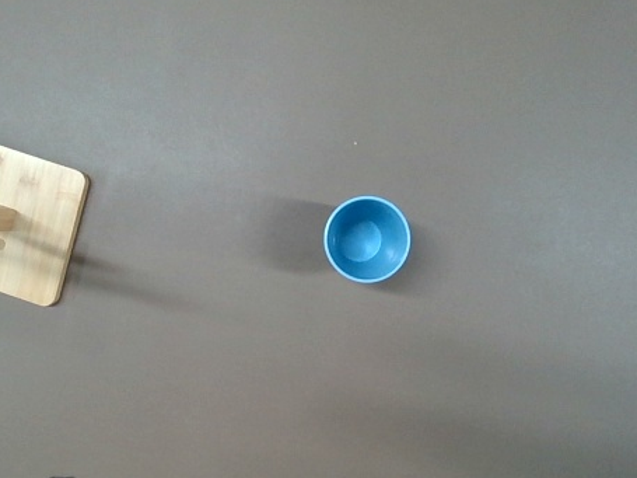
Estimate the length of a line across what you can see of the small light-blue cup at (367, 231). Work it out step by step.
Actual size ≈ 8.6 cm
Edges: (367, 196), (367, 282)
Size in pixels = 282 - 196 = 86 px
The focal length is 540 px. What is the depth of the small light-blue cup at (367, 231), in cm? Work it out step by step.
Depth = focal length × actual size / size in pixels = 540 × 8.6 / 86 = 54.0 cm
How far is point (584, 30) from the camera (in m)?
0.563
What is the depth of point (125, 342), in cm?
63.8
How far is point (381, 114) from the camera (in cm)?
58.7
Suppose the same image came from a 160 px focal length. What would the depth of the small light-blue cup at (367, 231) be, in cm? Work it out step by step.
Depth = focal length × actual size / size in pixels = 160 × 8.6 / 86 = 16.0 cm
